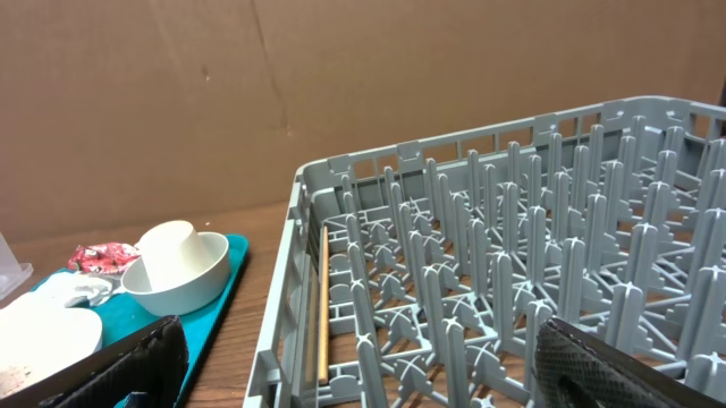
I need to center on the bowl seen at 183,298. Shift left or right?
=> left
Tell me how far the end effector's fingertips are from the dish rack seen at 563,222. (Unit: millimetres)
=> ~347 millimeters
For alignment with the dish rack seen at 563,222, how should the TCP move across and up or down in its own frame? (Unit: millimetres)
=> right: 205 millimeters; down: 102 millimeters
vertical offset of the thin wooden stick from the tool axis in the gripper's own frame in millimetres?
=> down: 165 millimeters
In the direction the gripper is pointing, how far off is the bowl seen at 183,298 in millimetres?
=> ~239 millimeters
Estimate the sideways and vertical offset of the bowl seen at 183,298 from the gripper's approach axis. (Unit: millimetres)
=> left: 190 millimeters; down: 184 millimeters
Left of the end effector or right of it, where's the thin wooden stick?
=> left
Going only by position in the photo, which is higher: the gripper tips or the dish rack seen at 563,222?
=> the dish rack seen at 563,222
